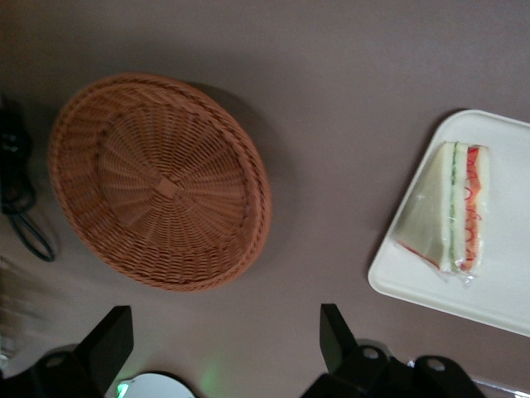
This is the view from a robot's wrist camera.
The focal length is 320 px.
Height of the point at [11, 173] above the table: 24 millimeters
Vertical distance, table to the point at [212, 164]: 20 millimeters
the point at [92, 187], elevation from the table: 22 millimeters
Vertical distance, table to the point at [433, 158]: 0 millimeters
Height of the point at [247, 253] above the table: 60 millimeters
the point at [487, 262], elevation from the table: 0 millimeters
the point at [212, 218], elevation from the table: 16 millimeters
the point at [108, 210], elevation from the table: 16 millimeters
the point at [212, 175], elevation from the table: 19 millimeters
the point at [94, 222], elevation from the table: 37 millimeters
